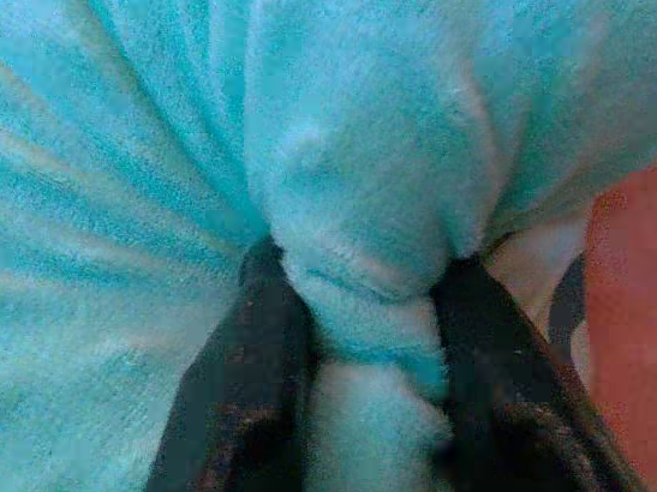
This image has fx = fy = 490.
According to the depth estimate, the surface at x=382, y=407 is 67mm from the camera.
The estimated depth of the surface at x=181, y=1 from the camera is 73mm.
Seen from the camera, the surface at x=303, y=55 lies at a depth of 62mm.
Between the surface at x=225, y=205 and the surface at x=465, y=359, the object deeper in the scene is the surface at x=225, y=205.
